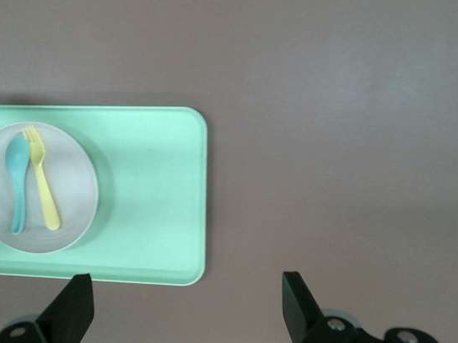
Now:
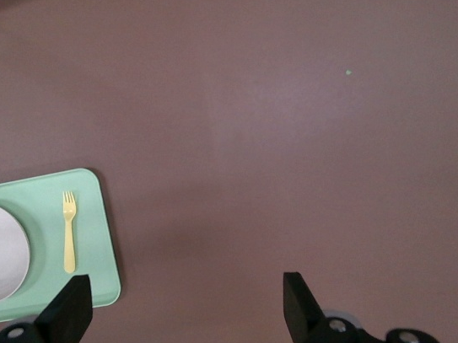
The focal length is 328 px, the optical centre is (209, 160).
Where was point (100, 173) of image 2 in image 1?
[209, 119]
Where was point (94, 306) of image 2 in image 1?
[165, 284]
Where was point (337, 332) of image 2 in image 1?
on the gripper
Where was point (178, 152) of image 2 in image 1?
[319, 113]
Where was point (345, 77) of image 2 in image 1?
out of view
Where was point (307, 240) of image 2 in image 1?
[454, 258]
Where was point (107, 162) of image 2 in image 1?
[221, 106]
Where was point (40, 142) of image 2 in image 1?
[137, 61]
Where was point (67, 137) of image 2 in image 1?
[175, 63]
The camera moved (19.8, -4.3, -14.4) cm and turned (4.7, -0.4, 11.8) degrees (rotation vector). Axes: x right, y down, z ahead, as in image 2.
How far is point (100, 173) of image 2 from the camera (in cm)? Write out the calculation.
In image 1: (209, 119)
Lens distortion: small
Without the rotation = (209, 119) rotated by (-4.7, 0.4, -11.8) degrees = (206, 147)
Disparity in x = 206 - 100 = 106 px
Pixels from centre = 206 - 209 = -3 px
Depth = (focal length * move right - pixels from centre * move ahead) / disparity = (328 * 19.8 - (-3) * (-14.4)) / 106 = (6494.4 - 43.2) / 106 = 6451.2 / 106 = 60.9 cm
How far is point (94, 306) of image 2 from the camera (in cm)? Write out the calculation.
In image 1: (165, 284)
Lens distortion: small
Without the rotation = (165, 284) rotated by (-4.7, 0.4, -11.8) degrees = (196, 322)
Disparity in x = 196 - 94 = 102 px
Pixels from centre = 196 - 209 = -13 px
Depth = (focal length * move right - pixels from centre * move ahead) / disparity = (328 * 19.8 - (-13) * (-14.4)) / 102 = (6494.4 - 187.2) / 102 = 6307.2 / 102 = 61.8 cm
